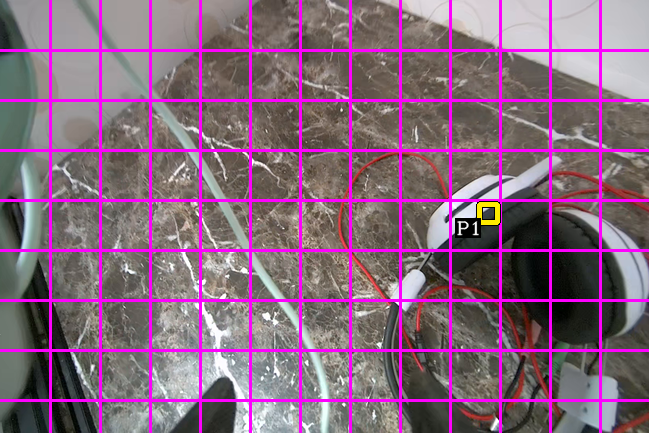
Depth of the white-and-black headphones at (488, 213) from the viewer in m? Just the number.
0.211

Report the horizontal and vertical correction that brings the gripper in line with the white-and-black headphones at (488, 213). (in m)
0.132 to the right, 0.006 up

